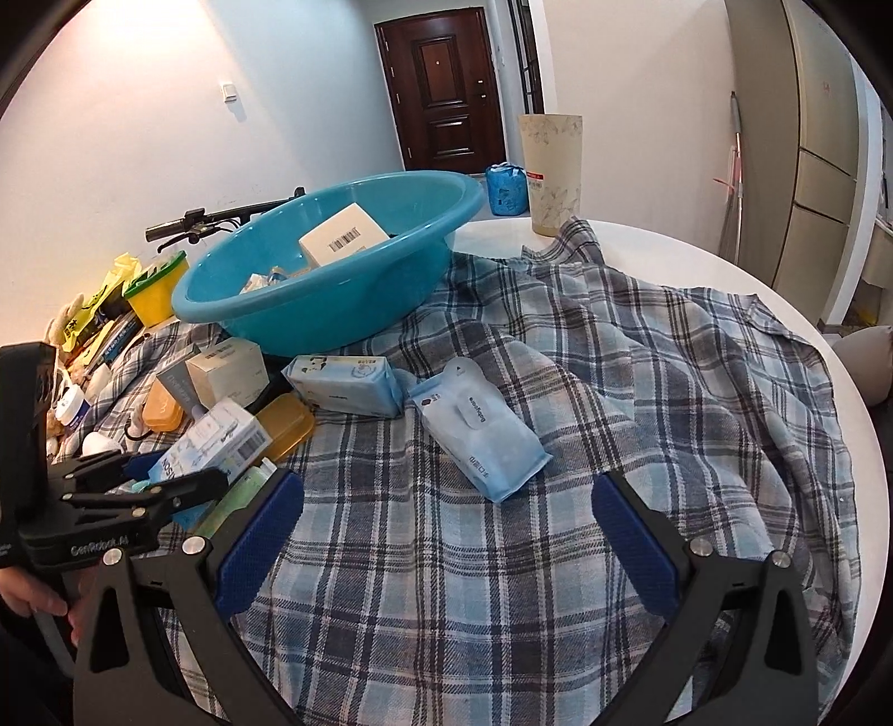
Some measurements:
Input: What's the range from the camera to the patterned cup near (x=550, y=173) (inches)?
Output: roughly 13.9 inches
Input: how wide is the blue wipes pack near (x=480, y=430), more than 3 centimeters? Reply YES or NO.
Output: YES
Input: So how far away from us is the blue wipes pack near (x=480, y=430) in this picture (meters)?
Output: roughly 0.179 meters
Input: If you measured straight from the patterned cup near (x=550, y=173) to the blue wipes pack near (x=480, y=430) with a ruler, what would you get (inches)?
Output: roughly 13.5 inches
